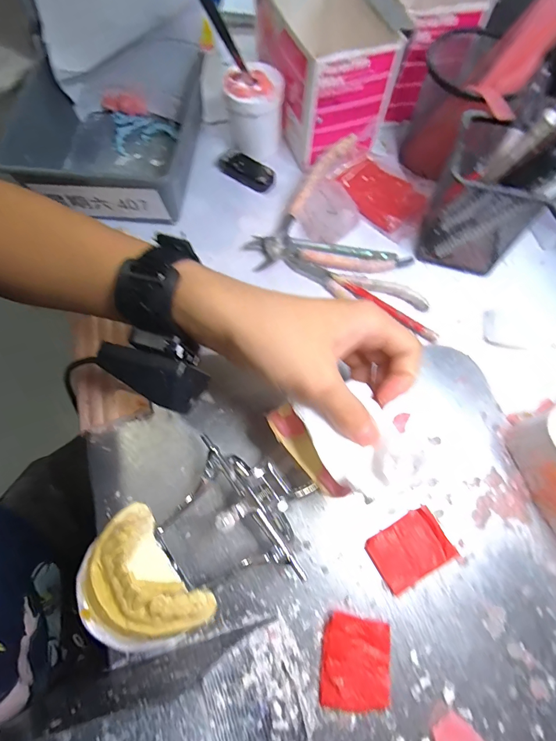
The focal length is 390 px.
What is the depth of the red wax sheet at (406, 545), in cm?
27.0
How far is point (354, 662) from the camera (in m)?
0.24
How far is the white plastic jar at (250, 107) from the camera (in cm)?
37.7
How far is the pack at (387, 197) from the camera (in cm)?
37.9
